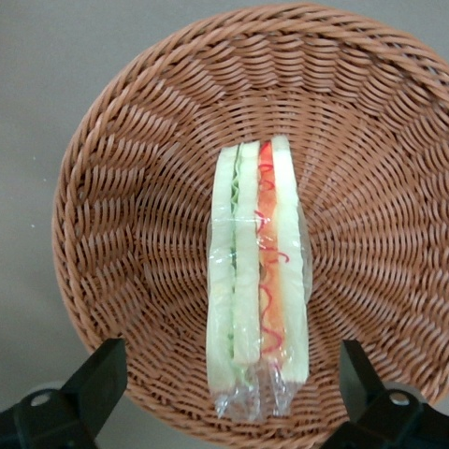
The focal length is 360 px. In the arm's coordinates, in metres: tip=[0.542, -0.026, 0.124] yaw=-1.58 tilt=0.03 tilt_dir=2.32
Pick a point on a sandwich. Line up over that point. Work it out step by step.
Sandwich: at (257, 277)
Spot straight below the gripper: (236, 340)
Gap right in the picture ~ 0.010 m
Gap up in the picture ~ 0.024 m
Picture right, in the arm's axes = (cos(yaw), sin(yaw)) = (cos(-1.58), sin(-1.58)) = (-0.009, -1.000)
Picture up, in the arm's axes = (-sin(yaw), cos(yaw)) = (1.000, -0.009)
Move = gap right * picture right + gap up * picture up = 0.010 * (-0.009, -1.000) + 0.024 * (1.000, -0.009) = (0.024, -0.010) m
New position = tip + move = (0.542, -0.026) + (0.024, -0.010) = (0.566, -0.036) m
Distance to move = sqrt(0.024**2 + (-0.010)**2) = 0.026 m
Lined up before moving (within 0.02 m)? 0.026 >= 0.02, so no
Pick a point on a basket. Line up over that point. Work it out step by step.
Basket: at (410, 168)
Spot straight below the gripper: (236, 340)
Gap right in the picture ~ 0.116 m
Gap up in the picture ~ 0.074 m
Picture right, in the arm's axes = (cos(yaw), sin(yaw)) = (cos(-1.58), sin(-1.58)) = (-0.009, -1.000)
Picture up, in the arm's axes = (-sin(yaw), cos(yaw)) = (1.000, -0.009)
Move = gap right * picture right + gap up * picture up = 0.116 * (-0.009, -1.000) + 0.074 * (1.000, -0.009) = (0.073, -0.117) m
New position = tip + move = (0.542, -0.026) + (0.073, -0.117) = (0.615, -0.143) m
Distance to move = sqrt(0.073**2 + (-0.117)**2) = 0.138 m
Lined up before moving (within 0.02 m)? 0.138 >= 0.02, so no
